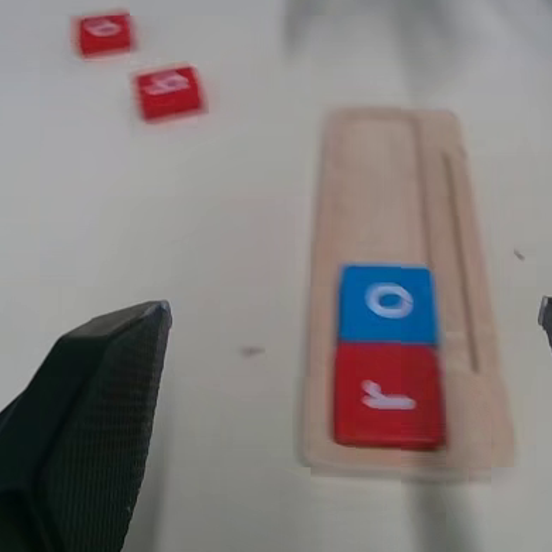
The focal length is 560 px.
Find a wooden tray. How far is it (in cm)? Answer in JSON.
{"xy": [393, 199], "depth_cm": 22.2}
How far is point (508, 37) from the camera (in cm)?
30.6
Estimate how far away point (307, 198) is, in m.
0.222
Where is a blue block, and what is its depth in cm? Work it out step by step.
Pixel: (387, 302)
Edge pixels: (339, 302), (435, 306)
Size in pixels = √((435 - 339)² + (306 - 302)²) = 96 px
Actual size ≈ 3.0 cm
Depth = focal length · actual size / size in pixels = 560 · 3.0 / 96 = 17.5 cm
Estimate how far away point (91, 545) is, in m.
0.068
